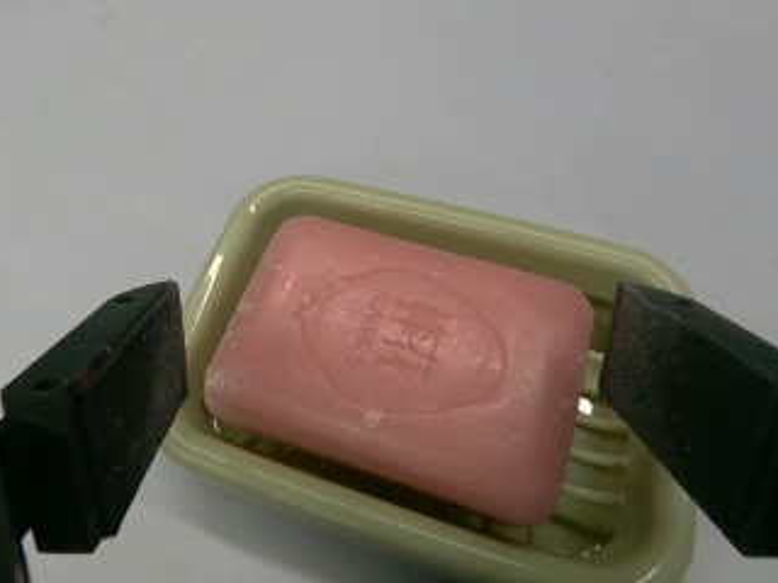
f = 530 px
Along whichever side is longest, how long is the pink soap bar?
Answer: 7.5 cm
Planning a pinch grasp: is the pink soap bar narrower than the 2.1 cm finger gap?
Answer: No
Tell me the distance between the camera and the pale green soap dish.
Answer: 10.9 cm
